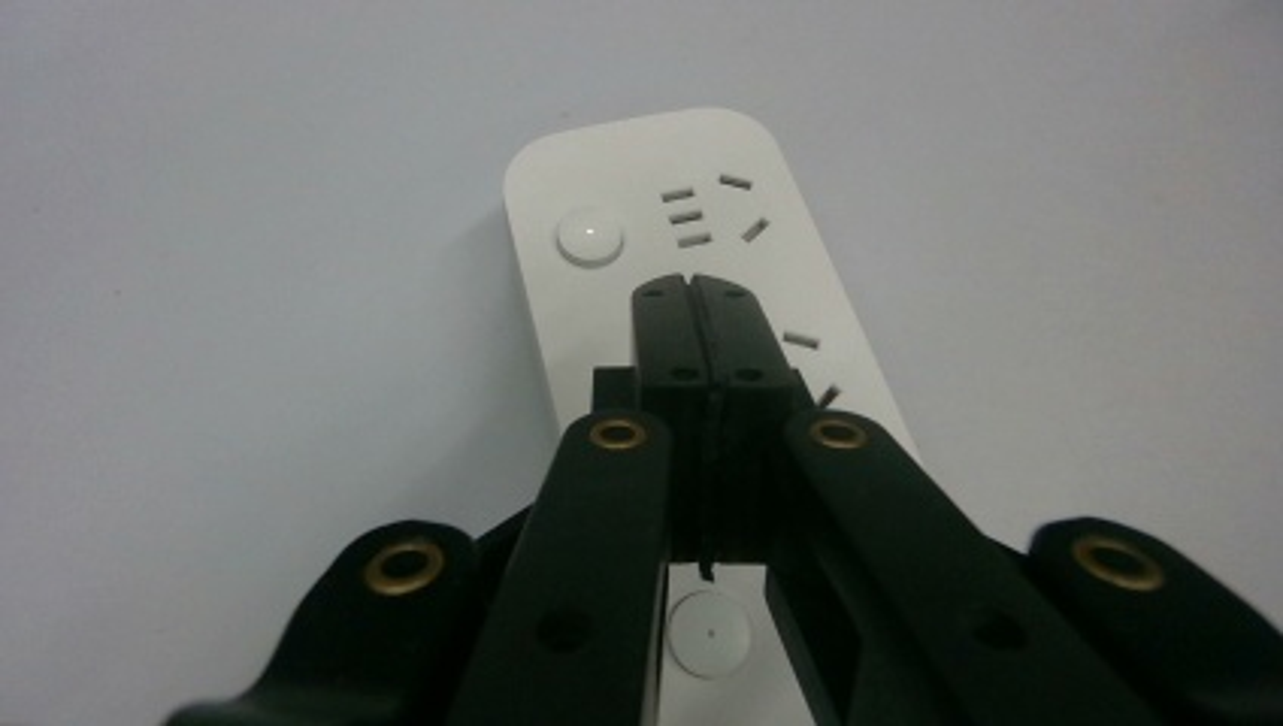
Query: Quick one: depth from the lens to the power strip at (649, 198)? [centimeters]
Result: Around 15.4 centimeters.
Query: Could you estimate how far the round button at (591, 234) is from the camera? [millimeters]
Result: Depth: 148 millimeters.
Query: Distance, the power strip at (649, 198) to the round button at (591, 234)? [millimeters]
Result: Somewhere around 18 millimeters.
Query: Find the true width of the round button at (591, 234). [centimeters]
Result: 1.4 centimeters
